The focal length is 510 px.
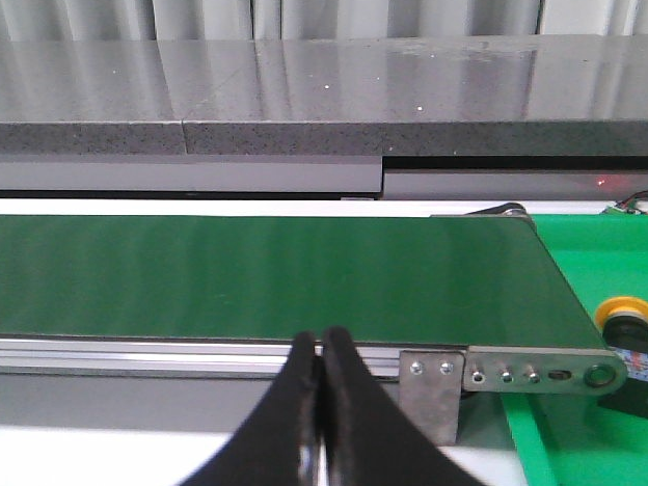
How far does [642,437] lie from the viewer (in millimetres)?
303

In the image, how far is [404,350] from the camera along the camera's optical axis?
0.278 metres

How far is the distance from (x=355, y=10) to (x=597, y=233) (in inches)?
30.25

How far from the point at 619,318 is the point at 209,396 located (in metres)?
0.280

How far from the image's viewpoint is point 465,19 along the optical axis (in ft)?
3.350

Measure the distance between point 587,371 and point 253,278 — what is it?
0.198 metres

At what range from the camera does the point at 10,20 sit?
3.612ft

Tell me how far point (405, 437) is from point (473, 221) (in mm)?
341

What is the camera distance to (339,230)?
1.271ft

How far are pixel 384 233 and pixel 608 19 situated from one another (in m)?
0.935

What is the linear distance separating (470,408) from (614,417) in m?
0.084

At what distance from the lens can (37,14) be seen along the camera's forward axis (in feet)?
3.605

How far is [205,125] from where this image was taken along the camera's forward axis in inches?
21.81

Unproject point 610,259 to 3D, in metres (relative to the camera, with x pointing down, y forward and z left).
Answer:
(0.014, 0.471, -0.259)

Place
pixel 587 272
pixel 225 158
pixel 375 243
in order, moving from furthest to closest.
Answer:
1. pixel 225 158
2. pixel 587 272
3. pixel 375 243

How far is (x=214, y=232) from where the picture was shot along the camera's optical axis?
0.391 meters

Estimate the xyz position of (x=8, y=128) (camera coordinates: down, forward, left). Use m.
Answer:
(-0.128, 0.569, 0.352)

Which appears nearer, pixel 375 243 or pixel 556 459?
pixel 556 459

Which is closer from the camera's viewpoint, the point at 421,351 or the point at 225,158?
the point at 421,351

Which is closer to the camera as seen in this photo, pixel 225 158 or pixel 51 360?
pixel 51 360

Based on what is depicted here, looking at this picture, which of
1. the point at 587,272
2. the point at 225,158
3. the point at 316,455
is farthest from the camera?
the point at 225,158

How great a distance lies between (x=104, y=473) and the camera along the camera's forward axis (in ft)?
0.969

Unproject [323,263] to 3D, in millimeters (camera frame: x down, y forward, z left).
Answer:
(14, 349, 0)
